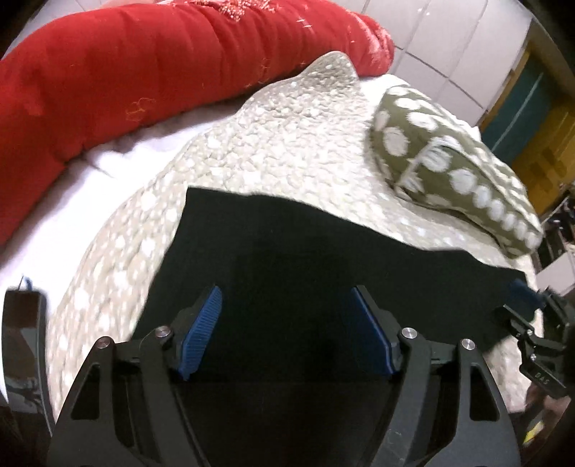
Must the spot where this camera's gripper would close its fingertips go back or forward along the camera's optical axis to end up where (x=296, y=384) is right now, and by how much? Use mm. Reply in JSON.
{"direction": "back", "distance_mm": 22}

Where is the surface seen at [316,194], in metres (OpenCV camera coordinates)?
(0.031, -0.040, 0.213)

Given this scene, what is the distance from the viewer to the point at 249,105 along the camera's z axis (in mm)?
249

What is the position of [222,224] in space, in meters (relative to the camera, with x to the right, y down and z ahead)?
(-0.045, -0.007, 0.157)

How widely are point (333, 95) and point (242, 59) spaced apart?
20.8cm

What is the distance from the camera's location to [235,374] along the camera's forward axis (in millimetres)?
107

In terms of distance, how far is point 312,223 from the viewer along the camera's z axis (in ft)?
0.575

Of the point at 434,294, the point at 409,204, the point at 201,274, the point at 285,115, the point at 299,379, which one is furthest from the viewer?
the point at 285,115

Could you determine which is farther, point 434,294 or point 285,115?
point 285,115

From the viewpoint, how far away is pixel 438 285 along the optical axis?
16.5 centimetres

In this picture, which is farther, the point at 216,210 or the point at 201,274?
the point at 216,210

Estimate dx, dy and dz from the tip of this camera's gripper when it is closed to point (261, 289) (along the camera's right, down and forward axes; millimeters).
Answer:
(-15, 0, 10)

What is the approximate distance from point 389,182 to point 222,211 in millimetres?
208

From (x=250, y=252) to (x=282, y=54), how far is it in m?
0.273

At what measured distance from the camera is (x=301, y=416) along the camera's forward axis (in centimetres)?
9.6

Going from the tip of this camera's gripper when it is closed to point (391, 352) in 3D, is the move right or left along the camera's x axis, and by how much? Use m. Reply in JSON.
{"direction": "right", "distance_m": 0.037}

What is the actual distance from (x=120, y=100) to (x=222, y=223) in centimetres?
16.1

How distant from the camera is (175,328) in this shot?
7.4 cm

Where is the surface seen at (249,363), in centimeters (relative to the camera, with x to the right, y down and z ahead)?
(-2.0, 7.5, 11.2)

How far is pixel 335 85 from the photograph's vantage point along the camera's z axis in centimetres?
33.8

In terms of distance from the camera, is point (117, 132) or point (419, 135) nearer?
point (117, 132)

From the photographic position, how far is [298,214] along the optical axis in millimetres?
177

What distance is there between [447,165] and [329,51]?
285mm

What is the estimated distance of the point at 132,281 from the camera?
12.3 centimetres

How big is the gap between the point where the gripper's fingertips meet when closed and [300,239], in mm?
48

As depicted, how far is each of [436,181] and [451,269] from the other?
0.099m

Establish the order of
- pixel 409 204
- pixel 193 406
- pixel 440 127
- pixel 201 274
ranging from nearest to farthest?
pixel 193 406 → pixel 201 274 → pixel 440 127 → pixel 409 204
